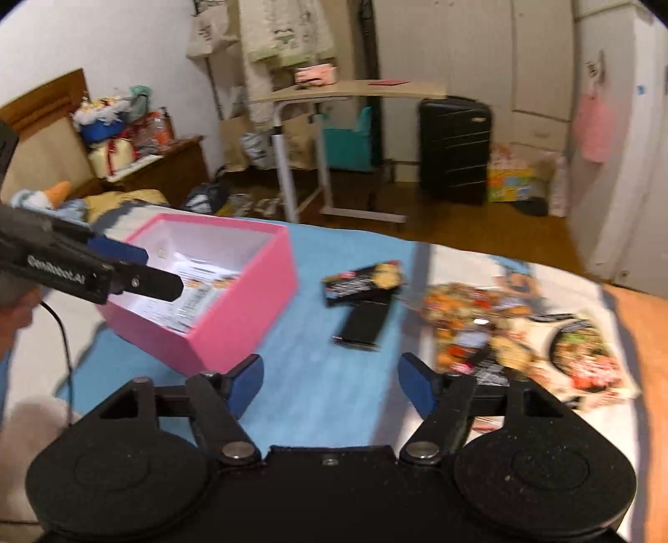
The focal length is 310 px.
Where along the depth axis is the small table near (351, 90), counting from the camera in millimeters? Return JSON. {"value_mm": 742}
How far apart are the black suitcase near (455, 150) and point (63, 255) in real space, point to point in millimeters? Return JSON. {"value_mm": 1479}
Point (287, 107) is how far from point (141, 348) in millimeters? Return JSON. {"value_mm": 1341}
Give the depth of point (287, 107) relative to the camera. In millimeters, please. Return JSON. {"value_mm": 1316}
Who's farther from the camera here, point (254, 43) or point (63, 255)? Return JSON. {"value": "point (254, 43)"}
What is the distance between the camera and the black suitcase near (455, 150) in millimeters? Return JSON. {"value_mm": 1246}
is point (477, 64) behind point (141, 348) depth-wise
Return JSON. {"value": true}
